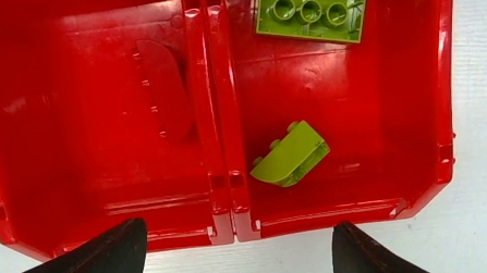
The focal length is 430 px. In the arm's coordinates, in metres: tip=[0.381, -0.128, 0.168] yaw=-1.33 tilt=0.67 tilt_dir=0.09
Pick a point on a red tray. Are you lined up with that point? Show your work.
Red tray: at (123, 92)
Where the gripper would land if lowered vertically: (225, 183)
Gap right in the picture ≈ -0.061 m
Gap up in the picture ≈ 0.044 m
Picture right, in the arm's axes = (cos(yaw), sin(yaw)) = (cos(-1.33), sin(-1.33)) = (0.238, -0.971)
Picture up, in the arm's axes = (-sin(yaw), cos(yaw)) = (0.971, 0.238)
Move = gap right * picture right + gap up * picture up = -0.061 * (0.238, -0.971) + 0.044 * (0.971, 0.238) = (0.028, 0.070) m
Goal = tip + move = (0.381, -0.128) + (0.028, 0.070) = (0.409, -0.058) m
Length of the move = sqrt(0.028^2 + 0.070^2) = 0.075 m
Lined up (within 0.02 m)? 0.075 >= 0.02, so no
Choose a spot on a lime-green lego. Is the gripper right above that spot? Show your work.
Lime-green lego: at (295, 8)
Where the gripper would land if lowered vertically: (225, 183)
Gap right in the picture ≈ 0.044 m
Gap up in the picture ≈ 0.093 m
Picture right, in the arm's axes = (cos(yaw), sin(yaw)) = (cos(-1.33), sin(-1.33)) = (0.238, -0.971)
Picture up, in the arm's axes = (-sin(yaw), cos(yaw)) = (0.971, 0.238)
Move = gap right * picture right + gap up * picture up = 0.044 * (0.238, -0.971) + 0.093 * (0.971, 0.238) = (0.101, -0.021) m
Goal = tip + move = (0.381, -0.128) + (0.101, -0.021) = (0.482, -0.149) m
Length of the move = sqrt(0.101^2 + (-0.021)^2) = 0.103 m
Lined up (within 0.02 m)? 0.103 >= 0.02, so no
